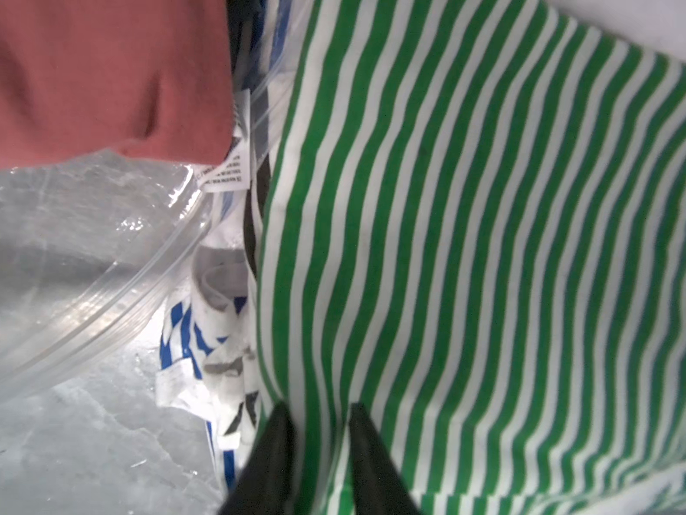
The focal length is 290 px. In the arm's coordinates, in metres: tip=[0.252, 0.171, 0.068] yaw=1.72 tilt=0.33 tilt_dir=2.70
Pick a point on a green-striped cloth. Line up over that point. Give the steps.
Green-striped cloth: pixel (469, 271)
Where the gripper would land: (309, 422)
Offset right in the picture ≈ 0.078 m
Offset up in the picture ≈ 0.038 m
Picture right, in the arm's axes = (cos(yaw), sin(yaw)) = (cos(1.72), sin(1.72)) = (-0.149, 0.989)
Picture up, in the arm's axes = (-sin(yaw), cos(yaw)) = (-0.989, -0.149)
Move = offset right × picture right + offset up × picture up = 0.078 × (-0.149, 0.989) + 0.038 × (-0.989, -0.149) = (-0.049, 0.071) m
New position = tip + move = (0.252, 0.171) + (-0.049, 0.071) = (0.203, 0.242) m
Distance to move = √((-0.049)² + 0.071²) = 0.086 m
Lined up already (within 0.02 m)? 0.086 ≥ 0.02, so no
